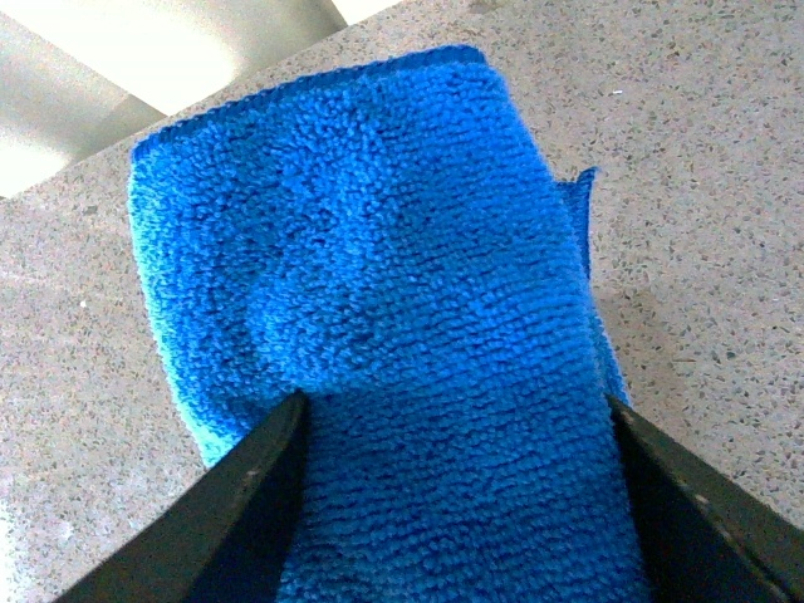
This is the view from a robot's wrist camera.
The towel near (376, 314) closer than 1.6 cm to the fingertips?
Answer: no
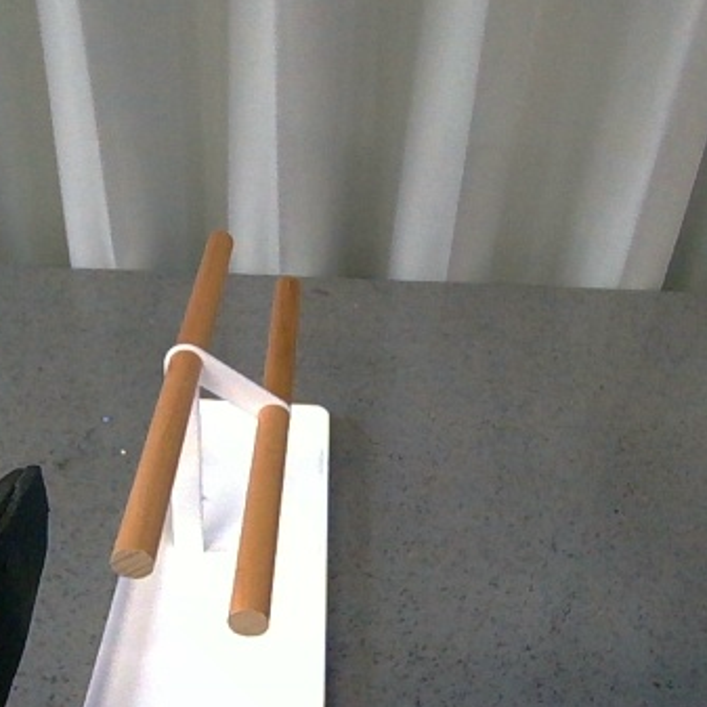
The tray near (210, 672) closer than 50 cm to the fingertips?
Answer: yes
